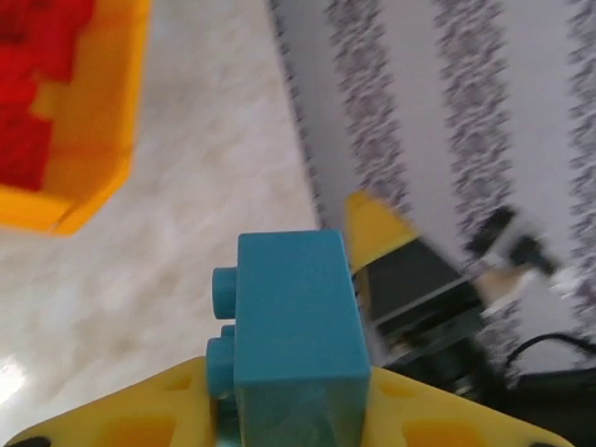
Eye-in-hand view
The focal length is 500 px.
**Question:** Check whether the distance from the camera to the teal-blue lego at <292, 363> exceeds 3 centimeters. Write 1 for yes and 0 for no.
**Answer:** 1

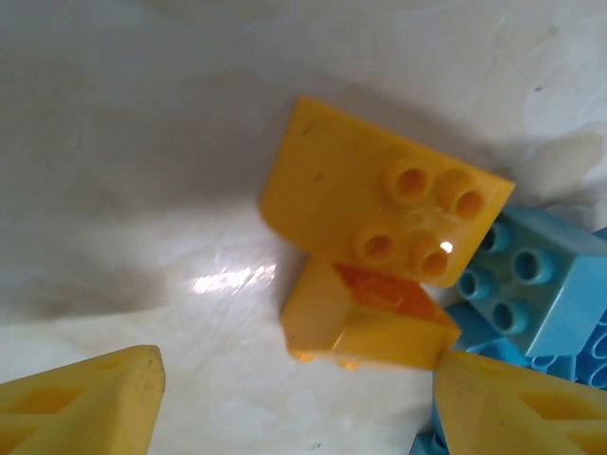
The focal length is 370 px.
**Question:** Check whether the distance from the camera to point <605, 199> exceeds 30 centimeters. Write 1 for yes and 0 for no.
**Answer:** 0

